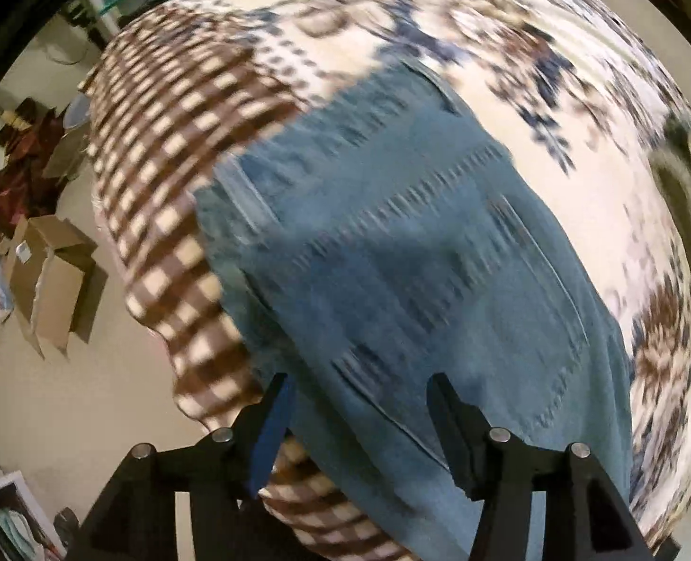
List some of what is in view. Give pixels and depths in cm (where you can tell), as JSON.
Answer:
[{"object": "patterned blanket", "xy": [569, 137], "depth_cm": 21.0}, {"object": "back pocket", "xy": [475, 312]}]

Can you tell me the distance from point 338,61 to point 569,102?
0.269m

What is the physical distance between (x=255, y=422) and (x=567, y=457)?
10.8 centimetres

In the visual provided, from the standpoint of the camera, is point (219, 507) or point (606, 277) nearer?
point (219, 507)

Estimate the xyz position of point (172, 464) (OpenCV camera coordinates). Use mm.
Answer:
(-55, 56, 65)

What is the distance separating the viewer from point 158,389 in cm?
60.2

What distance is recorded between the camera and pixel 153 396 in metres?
0.598

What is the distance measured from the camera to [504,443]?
0.070m

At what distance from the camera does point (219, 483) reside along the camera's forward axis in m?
0.060

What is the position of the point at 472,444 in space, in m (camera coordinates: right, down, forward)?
(0.039, 0.051, 0.074)

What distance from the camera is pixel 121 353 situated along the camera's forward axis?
60.9cm

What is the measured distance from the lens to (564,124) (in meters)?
0.212

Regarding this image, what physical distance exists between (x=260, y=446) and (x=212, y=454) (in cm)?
1.7

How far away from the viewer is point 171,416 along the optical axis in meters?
0.595

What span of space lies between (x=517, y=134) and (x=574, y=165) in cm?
7.0

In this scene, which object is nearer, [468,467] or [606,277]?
[468,467]

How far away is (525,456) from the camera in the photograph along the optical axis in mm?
63
